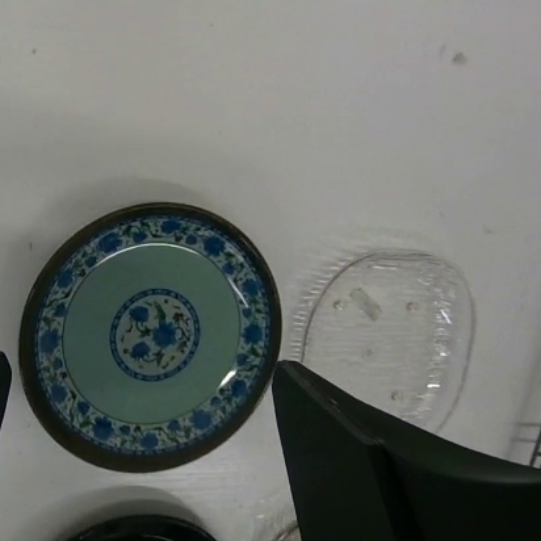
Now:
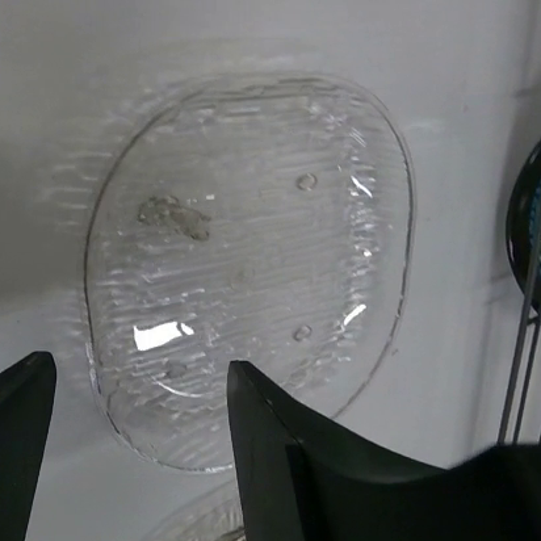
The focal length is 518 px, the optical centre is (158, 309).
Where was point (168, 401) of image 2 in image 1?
hidden
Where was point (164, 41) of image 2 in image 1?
[363, 220]
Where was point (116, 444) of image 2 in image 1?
hidden
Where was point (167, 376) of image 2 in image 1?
hidden
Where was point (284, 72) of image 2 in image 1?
[411, 248]
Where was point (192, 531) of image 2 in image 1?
hidden
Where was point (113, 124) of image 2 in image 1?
[333, 251]
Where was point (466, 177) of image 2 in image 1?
[501, 333]
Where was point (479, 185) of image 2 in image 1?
[509, 340]
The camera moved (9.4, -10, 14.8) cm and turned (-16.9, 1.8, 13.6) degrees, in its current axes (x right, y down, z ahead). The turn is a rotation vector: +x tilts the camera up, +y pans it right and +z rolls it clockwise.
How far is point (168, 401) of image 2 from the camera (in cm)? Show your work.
In image 1: hidden, so can't triangulate
Estimated depth ≈ 20.6 cm
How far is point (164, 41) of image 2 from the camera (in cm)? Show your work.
In image 1: (363, 220)
Lens distortion: small
Corrected for the turn = (363, 220) rotated by (16.9, -1.8, -13.6) degrees = (318, 1)
Parallax in x = 318 - 164 = 154 px
Pixels from centre = 318 - 158 = 160 px
Depth = (focal length · move right - pixels from centre · move ahead) / parallax = (518 · 9.4 - 160 · 14.8) / 154 = (4869.2 - 2368) / 154 = 2501.2 / 154 = 16.2 cm
